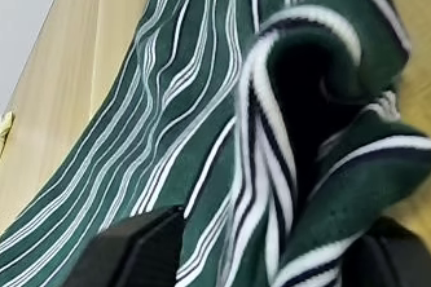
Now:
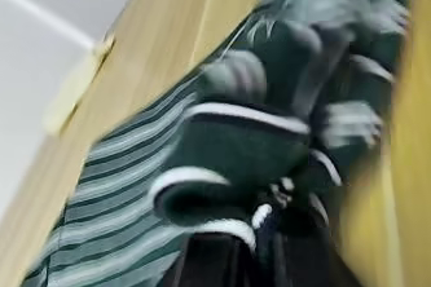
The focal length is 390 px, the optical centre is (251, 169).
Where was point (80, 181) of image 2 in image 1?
out of view
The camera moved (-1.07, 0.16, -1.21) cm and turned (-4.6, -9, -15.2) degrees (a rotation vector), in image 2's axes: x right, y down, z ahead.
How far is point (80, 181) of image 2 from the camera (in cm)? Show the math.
Same point in image 1: out of view, so can't triangulate
Depth ~ 33.1 cm
